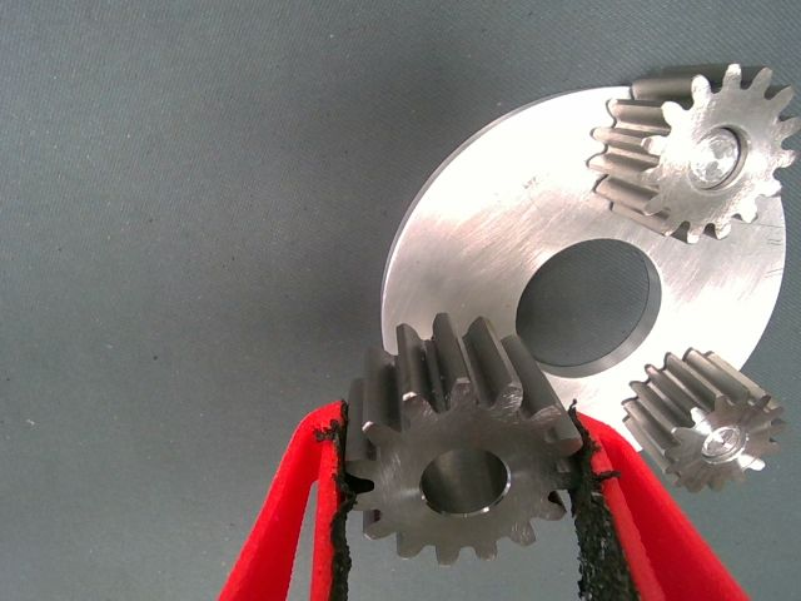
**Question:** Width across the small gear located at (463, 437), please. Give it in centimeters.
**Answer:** Best guess: 4 cm.

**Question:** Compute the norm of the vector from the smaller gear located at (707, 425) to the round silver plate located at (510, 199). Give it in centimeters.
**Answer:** The distance is about 9 cm.

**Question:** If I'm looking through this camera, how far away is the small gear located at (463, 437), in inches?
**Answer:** The small gear located at (463, 437) sits about 3 in away.

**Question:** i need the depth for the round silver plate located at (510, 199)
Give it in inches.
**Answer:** I'd estimate 6 in.

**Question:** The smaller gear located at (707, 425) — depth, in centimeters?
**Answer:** I'd estimate 15 cm.

